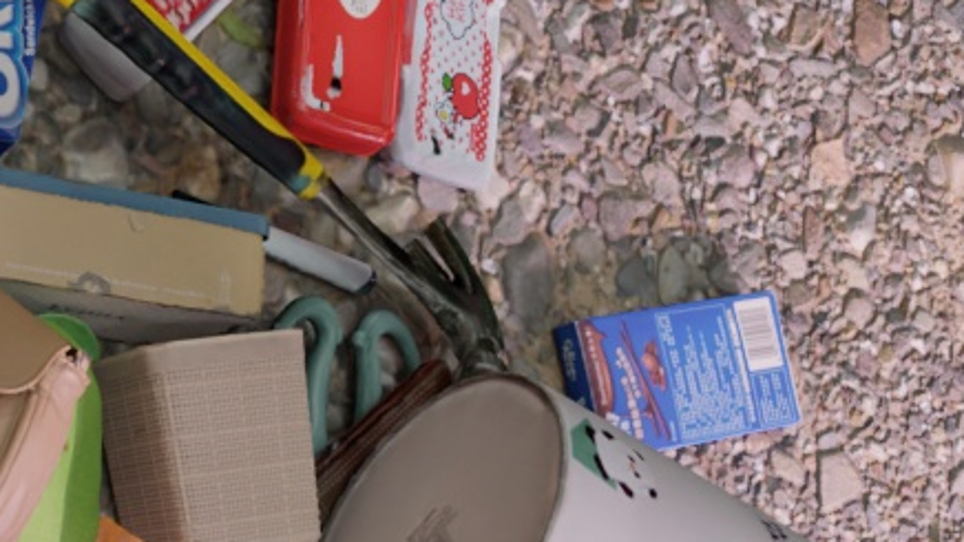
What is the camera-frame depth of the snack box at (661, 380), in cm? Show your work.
Edges: (564, 389), (787, 350)
Physical size across the line of sight ≈ 13.6 cm
Size in the image = √((787 - 564)² + (389 - 350)²) = 226 px
Focal length ≈ 2030 px
Depth = focal length × physical size / size in the image = 2030 × 13.6 / 226 = 122.2 cm
